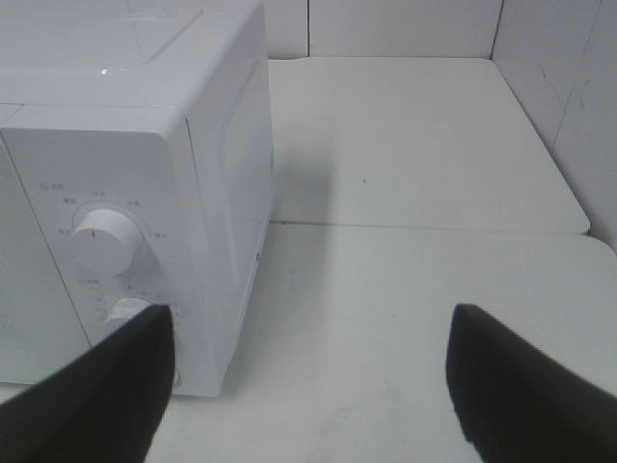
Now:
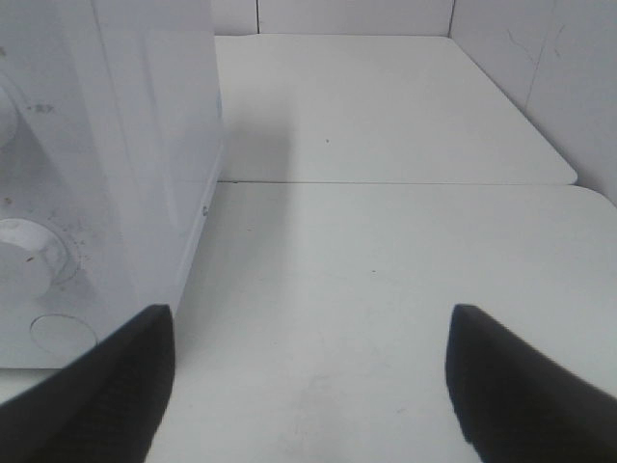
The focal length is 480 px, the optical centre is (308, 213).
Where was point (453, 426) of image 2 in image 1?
[445, 456]
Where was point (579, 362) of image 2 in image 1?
hidden
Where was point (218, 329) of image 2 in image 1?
[267, 362]
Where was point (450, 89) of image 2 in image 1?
[485, 121]
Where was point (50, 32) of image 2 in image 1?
[165, 198]
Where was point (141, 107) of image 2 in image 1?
[216, 214]
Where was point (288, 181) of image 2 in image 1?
[329, 224]
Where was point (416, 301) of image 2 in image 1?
[428, 345]
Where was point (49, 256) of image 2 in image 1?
hidden
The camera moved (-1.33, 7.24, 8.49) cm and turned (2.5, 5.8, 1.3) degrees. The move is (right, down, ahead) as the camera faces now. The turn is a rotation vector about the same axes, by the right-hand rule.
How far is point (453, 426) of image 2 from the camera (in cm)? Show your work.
In image 1: (445, 456)
Lens distortion: small
With the camera's turn undone = (445, 456) rotated by (-2.5, -5.8, -1.3) degrees = (402, 474)
Disparity in x = 402 - 453 = -51 px
Pixels from centre = 402 - 308 = 94 px
Depth = (focal length * move right - pixels from centre * move ahead) / disparity = (480 * (-1.33) - 94 * 8.49) / (-51) = (-638.4 - 798.06) / (-51) = -1436.46 / (-51) = 28.2 cm
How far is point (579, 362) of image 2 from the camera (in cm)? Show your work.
In image 1: hidden, so can't triangulate
Depth by eye: about 32.2 cm
